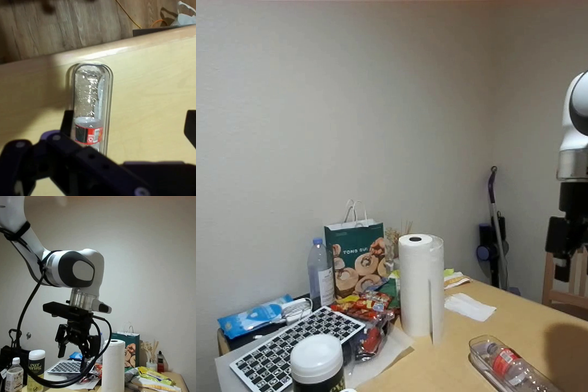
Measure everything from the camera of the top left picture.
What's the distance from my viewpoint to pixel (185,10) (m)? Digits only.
1.393
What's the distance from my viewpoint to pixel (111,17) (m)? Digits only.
1.329
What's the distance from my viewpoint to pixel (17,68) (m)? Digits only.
0.424
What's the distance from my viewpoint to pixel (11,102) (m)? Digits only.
0.440
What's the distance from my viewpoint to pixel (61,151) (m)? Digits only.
0.102
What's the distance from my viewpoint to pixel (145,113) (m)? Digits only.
0.508
